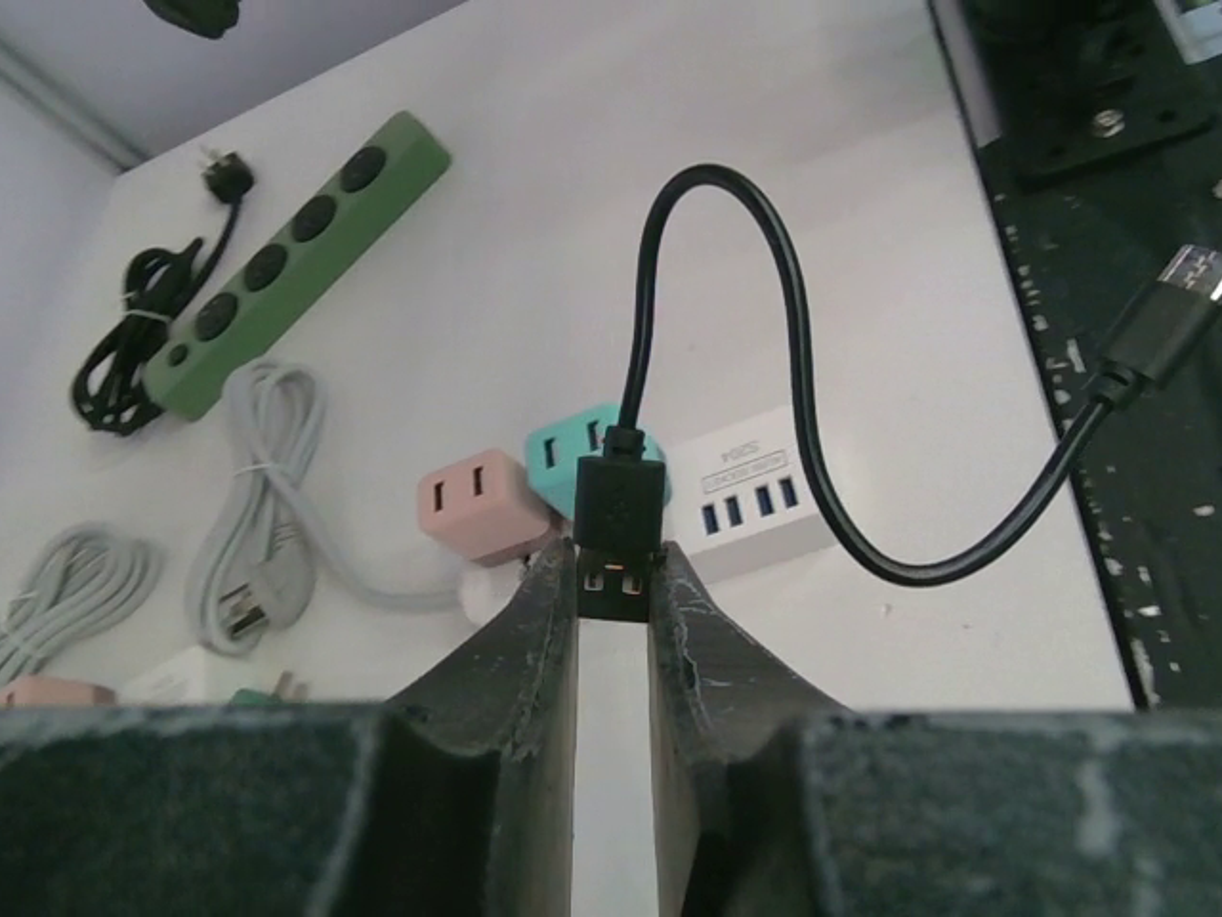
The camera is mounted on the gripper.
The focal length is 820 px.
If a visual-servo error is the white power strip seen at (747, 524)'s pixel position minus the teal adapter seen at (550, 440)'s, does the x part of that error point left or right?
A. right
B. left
A.
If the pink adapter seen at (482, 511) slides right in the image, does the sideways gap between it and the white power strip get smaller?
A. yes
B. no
A.
